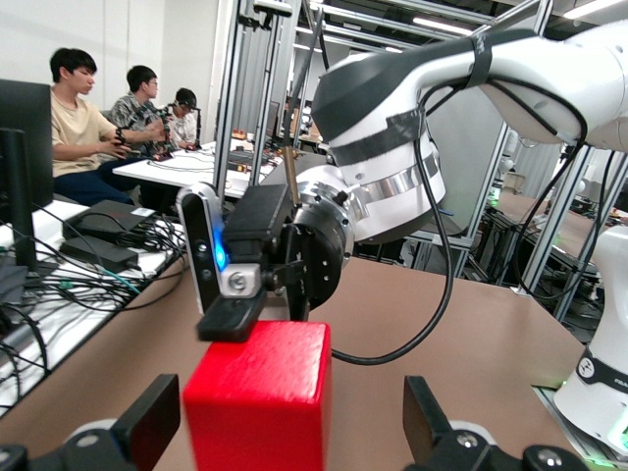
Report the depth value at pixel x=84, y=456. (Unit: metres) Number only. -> 0.097
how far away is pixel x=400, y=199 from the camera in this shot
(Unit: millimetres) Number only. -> 384
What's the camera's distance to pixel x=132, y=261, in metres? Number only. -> 1.020
